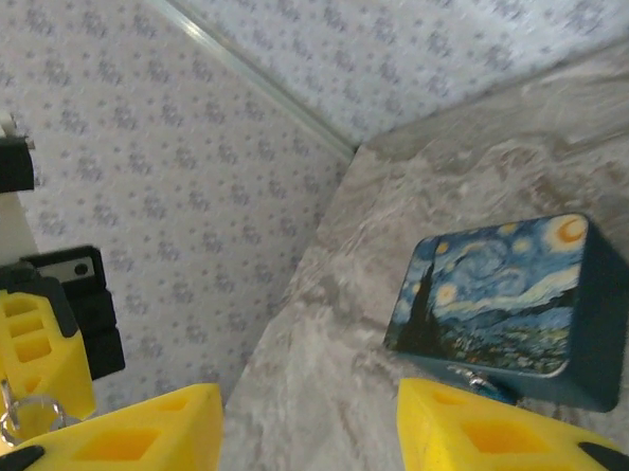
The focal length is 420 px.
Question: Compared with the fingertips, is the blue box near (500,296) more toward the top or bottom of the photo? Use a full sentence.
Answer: The blue box near (500,296) is closer to the top edge than the fingertips.

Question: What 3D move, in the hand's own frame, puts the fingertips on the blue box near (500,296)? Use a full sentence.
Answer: Measured from the fingertips in the gripper frame, the blue box near (500,296) lies 150mm to the right, 106mm down and 203mm forward.

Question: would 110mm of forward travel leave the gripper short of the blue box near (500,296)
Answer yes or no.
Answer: yes

